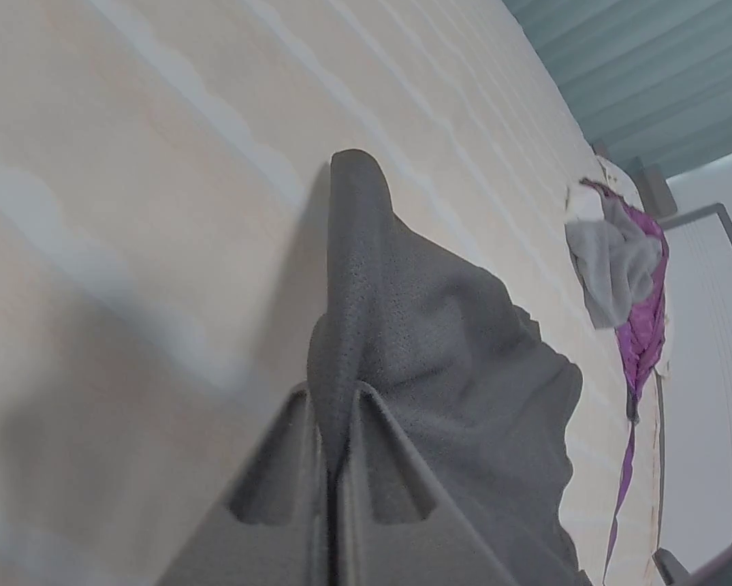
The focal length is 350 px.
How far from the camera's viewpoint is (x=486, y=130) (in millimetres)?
323

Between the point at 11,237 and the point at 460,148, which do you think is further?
the point at 460,148

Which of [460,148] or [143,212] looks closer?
[143,212]

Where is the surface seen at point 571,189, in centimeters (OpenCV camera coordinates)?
(33.8, -15.1, 51.8)

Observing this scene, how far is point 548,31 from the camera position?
1.113m

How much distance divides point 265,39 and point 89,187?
0.116 m

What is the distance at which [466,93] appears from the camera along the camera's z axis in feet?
1.023

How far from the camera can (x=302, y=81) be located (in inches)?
6.13

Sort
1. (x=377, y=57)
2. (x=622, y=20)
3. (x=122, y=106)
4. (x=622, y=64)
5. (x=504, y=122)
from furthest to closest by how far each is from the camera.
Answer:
1. (x=622, y=64)
2. (x=622, y=20)
3. (x=504, y=122)
4. (x=377, y=57)
5. (x=122, y=106)

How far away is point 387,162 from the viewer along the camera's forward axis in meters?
0.193

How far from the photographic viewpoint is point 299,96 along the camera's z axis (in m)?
0.153

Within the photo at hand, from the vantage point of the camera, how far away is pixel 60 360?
0.078 metres

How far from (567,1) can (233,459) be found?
5.518 feet

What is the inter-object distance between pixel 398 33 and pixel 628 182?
4.275 feet

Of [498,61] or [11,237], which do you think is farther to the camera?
[498,61]

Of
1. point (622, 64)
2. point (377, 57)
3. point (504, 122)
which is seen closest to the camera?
point (377, 57)

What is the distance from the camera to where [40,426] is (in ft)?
0.235

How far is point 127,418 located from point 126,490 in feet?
0.071

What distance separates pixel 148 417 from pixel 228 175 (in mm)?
88

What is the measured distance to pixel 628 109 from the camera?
1267mm

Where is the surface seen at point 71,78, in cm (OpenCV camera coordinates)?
(-10.0, -6.7, 8.0)

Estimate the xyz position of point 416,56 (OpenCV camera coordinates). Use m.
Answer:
(0.046, -0.194, 0.252)

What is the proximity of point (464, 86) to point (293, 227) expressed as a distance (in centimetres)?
27.9
